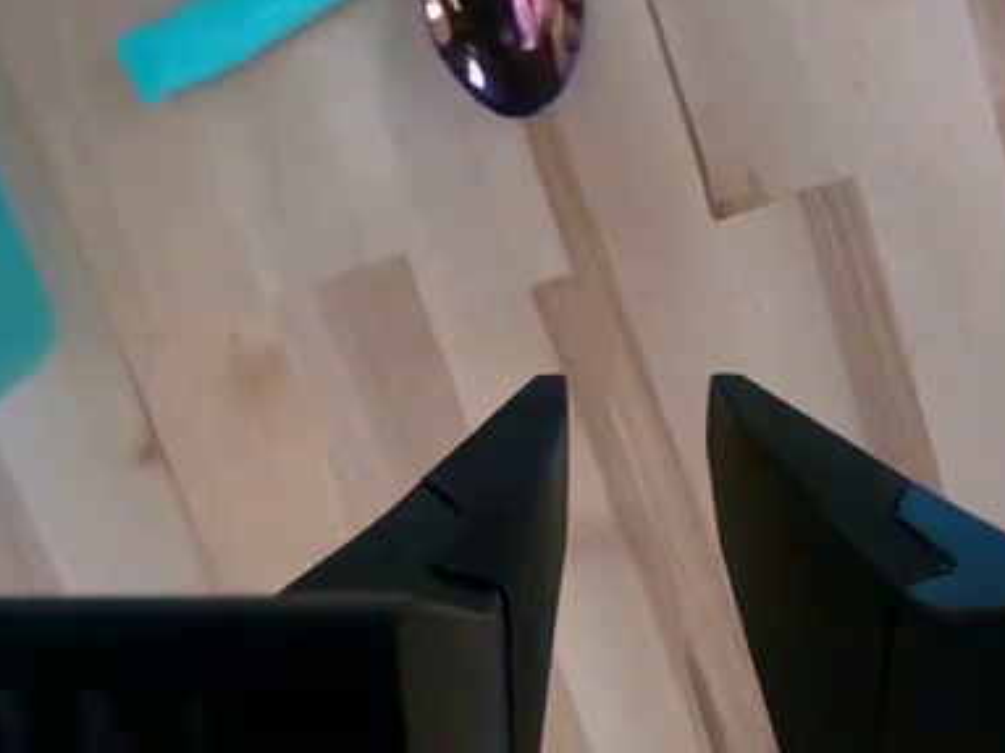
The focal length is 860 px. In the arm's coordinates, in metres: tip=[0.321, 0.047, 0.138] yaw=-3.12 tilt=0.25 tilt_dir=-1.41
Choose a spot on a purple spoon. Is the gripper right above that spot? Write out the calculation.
Purple spoon: at (505, 3)
Going straight down, the gripper lands at: (633, 286)
Gap right in the image: about -0.034 m
Gap up in the image: about 0.077 m
Image right, in the arm's axes = (cos(yaw), sin(yaw)) = (cos(-3.12), sin(-3.12)) = (-1.000, -0.022)
Image up, in the arm's axes = (-sin(yaw), cos(yaw)) = (0.022, -1.000)
Move = gap right * image right + gap up * image up = -0.034 * (-1.000, -0.022) + 0.077 * (0.022, -1.000) = (0.036, -0.076) m
Target = tip + move = (0.321, 0.047) + (0.036, -0.076) = (0.357, -0.029) m
Length of the move = sqrt(0.036^2 + (-0.076)^2) = 0.084 m
Lined up (within 0.02 m)? 0.084 >= 0.02, so no
